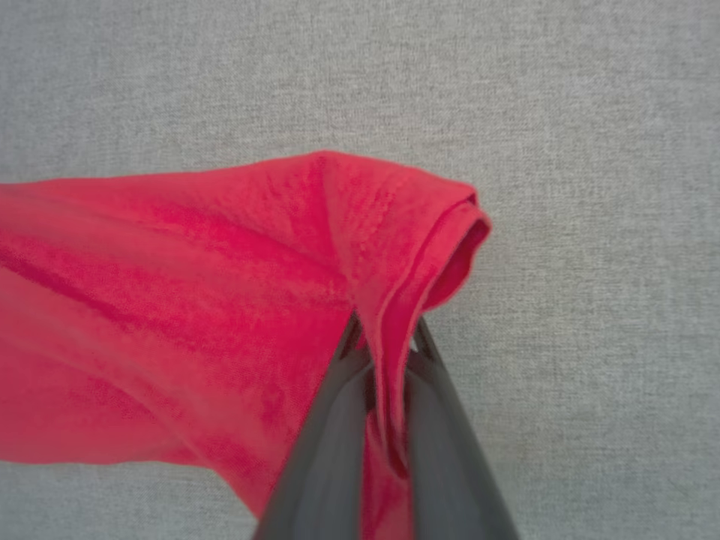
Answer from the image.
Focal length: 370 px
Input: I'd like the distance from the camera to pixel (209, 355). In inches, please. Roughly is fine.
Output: Its depth is about 6 in.
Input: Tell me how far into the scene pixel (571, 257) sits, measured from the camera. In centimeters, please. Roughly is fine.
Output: I'd say 14 cm.
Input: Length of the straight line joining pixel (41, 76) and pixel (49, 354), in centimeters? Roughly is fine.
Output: It's about 13 cm.
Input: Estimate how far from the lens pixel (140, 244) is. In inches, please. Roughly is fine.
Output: It's roughly 6 in from the lens.
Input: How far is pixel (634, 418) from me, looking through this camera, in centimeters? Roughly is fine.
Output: Approximately 13 cm.
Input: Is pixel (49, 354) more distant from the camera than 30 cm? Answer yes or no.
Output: No
